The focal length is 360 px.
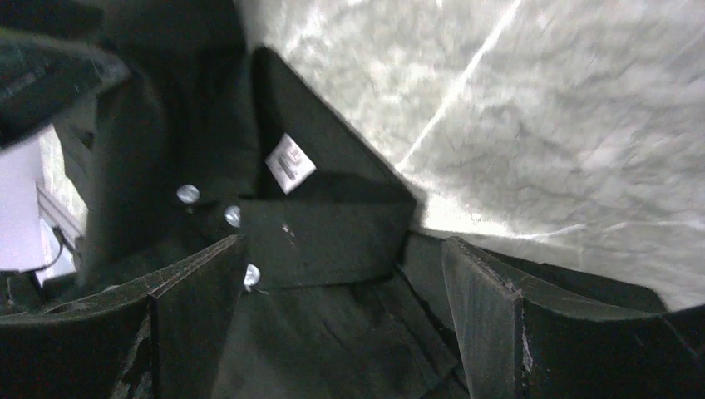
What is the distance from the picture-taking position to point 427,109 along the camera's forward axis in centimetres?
18.6

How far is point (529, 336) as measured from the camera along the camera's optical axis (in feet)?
0.232

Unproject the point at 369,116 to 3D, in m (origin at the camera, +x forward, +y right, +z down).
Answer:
(0.207, 0.006, -0.046)

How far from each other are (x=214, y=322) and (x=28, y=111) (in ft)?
0.602

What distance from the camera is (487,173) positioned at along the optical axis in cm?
17.4

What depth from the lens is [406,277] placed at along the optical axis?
0.661 ft

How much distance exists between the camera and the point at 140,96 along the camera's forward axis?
0.227m

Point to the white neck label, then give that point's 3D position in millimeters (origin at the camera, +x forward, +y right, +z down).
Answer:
(289, 163), at (243, -47, -23)

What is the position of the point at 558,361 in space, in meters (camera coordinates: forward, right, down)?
(0.061, 0.034, 0.028)

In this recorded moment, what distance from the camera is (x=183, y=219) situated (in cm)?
26.0

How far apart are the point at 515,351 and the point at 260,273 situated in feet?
0.508

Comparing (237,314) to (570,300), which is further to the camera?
(237,314)

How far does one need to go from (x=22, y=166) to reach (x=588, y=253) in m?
0.820

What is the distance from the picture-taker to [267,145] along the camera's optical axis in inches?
9.97

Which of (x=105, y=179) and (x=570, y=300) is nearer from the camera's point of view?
(x=570, y=300)

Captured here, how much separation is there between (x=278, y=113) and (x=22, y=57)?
0.133m

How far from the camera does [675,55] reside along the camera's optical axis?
12.8 cm

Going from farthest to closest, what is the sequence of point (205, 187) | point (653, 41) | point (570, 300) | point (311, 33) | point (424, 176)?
1. point (205, 187)
2. point (311, 33)
3. point (424, 176)
4. point (653, 41)
5. point (570, 300)
